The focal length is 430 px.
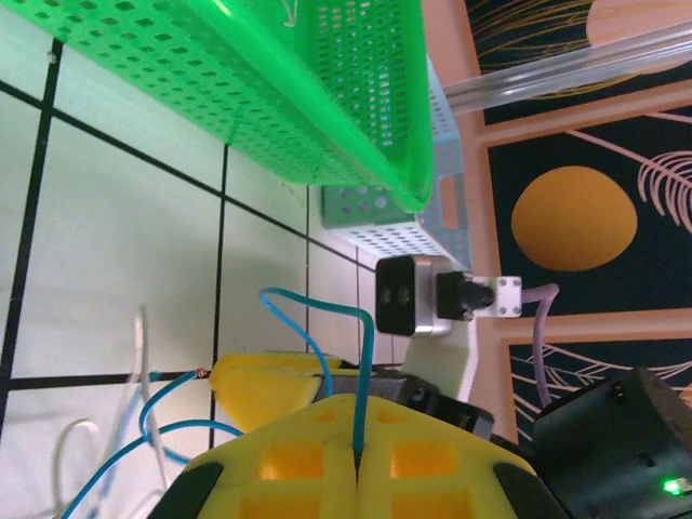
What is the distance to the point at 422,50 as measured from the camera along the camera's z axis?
0.336 m

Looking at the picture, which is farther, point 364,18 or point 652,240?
point 652,240

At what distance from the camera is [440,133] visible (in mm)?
595

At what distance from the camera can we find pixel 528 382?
66.4 cm

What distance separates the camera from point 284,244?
11.98 inches

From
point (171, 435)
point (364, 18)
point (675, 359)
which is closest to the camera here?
point (171, 435)

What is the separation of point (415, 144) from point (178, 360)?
219 millimetres

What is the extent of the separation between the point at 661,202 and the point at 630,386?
23.21 inches

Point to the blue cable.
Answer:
(364, 374)

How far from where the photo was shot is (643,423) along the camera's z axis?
17.6cm

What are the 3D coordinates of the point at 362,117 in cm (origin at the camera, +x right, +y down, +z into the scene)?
(1.5, -11.2, 33.0)

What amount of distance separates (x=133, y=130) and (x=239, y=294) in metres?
0.104

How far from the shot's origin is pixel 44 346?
150 mm

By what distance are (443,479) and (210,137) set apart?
0.747 feet

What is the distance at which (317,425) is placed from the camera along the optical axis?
7.7 centimetres

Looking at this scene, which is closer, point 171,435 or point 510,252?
point 171,435

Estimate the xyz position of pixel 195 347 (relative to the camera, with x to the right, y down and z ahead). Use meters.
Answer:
(-0.075, 0.043, 0.215)

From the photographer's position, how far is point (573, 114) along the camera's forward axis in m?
0.717
